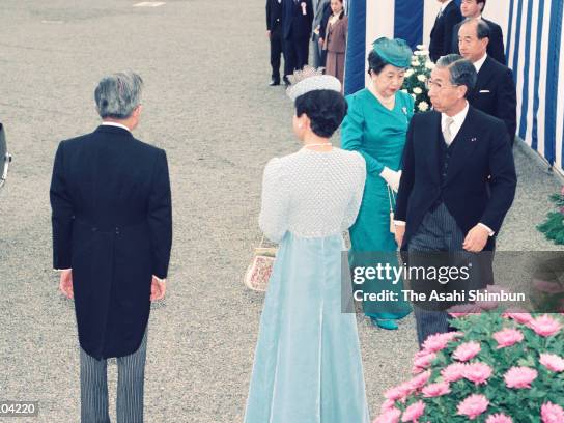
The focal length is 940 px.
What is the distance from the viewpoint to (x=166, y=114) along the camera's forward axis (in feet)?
44.7

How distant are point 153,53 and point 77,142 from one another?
15.0m

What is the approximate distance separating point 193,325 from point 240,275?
101cm

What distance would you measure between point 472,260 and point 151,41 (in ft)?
53.4

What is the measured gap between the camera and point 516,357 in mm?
3020

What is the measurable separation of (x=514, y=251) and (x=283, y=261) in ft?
13.1

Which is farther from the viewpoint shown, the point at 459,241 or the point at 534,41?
the point at 534,41

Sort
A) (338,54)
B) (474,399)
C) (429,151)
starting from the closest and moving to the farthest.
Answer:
(474,399), (429,151), (338,54)

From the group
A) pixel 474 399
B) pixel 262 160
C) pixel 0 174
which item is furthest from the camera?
pixel 262 160

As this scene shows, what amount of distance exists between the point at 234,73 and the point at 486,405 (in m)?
14.6

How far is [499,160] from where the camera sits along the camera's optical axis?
526cm

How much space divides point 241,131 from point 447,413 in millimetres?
9831

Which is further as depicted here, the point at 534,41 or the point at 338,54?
the point at 338,54

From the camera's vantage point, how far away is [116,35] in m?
21.4

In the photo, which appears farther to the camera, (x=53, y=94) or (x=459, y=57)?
(x=53, y=94)

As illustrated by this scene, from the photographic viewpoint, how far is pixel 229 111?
45.5 feet

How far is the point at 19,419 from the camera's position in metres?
5.49

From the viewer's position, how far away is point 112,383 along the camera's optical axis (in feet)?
19.6

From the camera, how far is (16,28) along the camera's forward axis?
21936mm

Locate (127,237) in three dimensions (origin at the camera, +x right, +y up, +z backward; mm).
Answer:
(-745, -127, -4517)

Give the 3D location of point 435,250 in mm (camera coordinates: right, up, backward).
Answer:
(886, -224, -5404)

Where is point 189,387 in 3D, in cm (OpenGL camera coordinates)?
(-58, -110, -588)

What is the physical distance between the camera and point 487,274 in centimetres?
553
